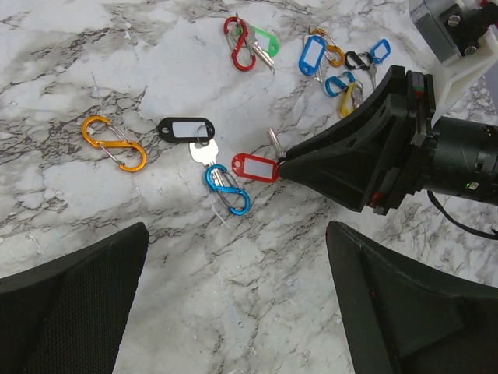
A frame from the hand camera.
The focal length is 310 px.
**Question:** Turning the picture a quarter turn clockwise, is the orange carabiner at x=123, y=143 then above or below the red key tag at x=250, y=167?
**Answer:** above

**Question:** Which side of the red key tag at x=250, y=167, right or left in the camera view, faces away from the orange carabiner?
**Answer:** right

